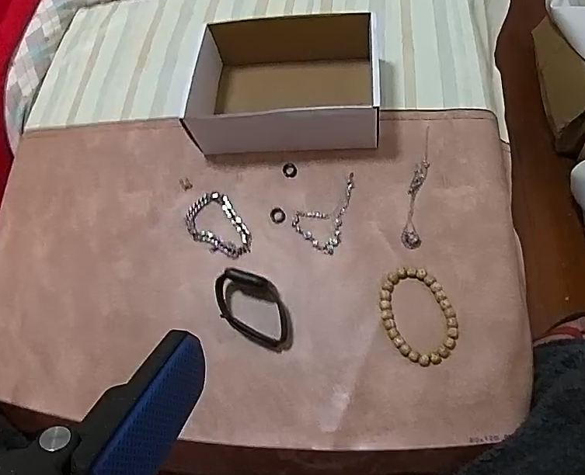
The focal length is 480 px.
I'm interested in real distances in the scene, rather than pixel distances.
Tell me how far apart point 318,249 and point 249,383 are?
0.135 m

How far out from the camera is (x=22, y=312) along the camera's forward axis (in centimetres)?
46.4

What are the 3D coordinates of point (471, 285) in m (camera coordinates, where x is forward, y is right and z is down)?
(0.398, 0.155, 0.044)

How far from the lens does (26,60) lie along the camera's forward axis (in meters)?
0.555

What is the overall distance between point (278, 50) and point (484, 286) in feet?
1.071

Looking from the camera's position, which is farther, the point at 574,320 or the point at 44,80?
the point at 574,320

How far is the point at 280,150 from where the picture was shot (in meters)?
0.475

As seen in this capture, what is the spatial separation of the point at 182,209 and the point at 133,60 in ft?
0.756

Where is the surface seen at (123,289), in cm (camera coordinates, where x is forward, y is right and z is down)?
(45.3, -16.9, 5.2)

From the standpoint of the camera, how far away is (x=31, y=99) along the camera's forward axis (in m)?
0.563

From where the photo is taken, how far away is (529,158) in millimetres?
887

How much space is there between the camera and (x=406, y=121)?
463 millimetres

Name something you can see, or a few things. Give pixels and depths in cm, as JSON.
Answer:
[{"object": "pendant", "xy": [416, 185], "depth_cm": 43.8}]

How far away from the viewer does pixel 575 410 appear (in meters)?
0.284

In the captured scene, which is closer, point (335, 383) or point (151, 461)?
point (151, 461)

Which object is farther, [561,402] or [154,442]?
[561,402]

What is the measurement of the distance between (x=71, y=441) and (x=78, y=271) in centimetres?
43.4

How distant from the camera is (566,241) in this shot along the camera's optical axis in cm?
81.5
